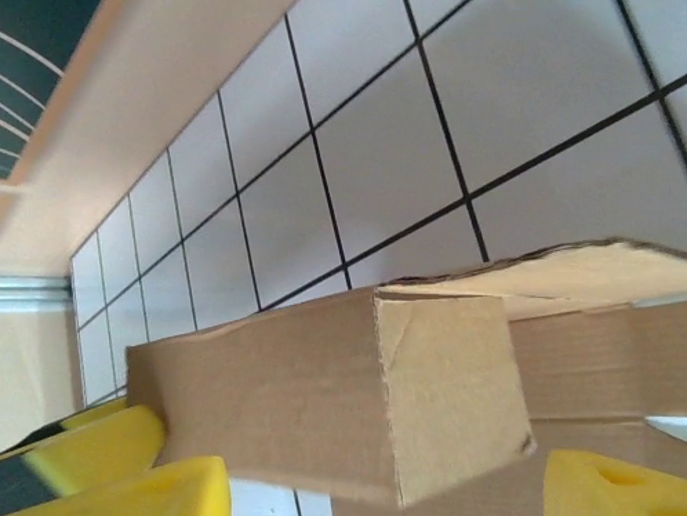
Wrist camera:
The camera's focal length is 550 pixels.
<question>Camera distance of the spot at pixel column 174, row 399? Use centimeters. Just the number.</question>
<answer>19.0</answer>
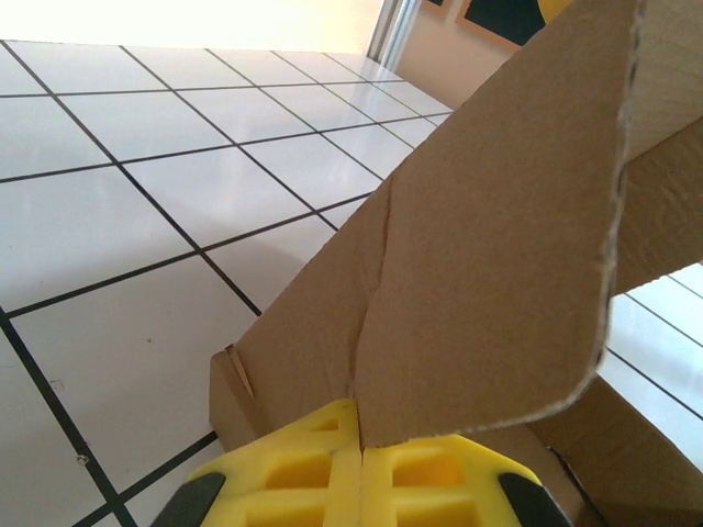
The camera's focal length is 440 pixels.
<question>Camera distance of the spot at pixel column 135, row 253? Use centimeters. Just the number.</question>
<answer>24.3</answer>
